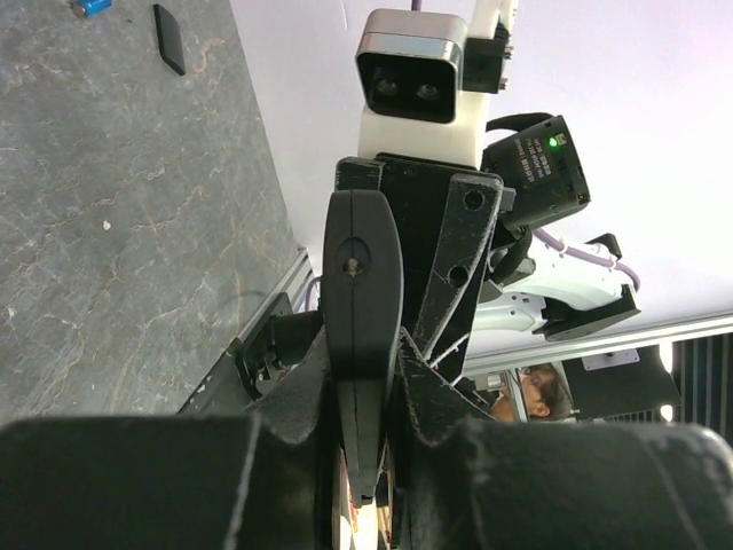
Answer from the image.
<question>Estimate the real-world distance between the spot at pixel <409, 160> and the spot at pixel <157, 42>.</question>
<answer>36 cm</answer>
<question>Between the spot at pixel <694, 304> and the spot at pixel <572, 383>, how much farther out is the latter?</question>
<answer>17 cm</answer>
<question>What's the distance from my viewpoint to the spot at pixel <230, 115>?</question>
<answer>59 cm</answer>
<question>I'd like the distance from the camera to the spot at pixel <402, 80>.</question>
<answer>19 cm</answer>
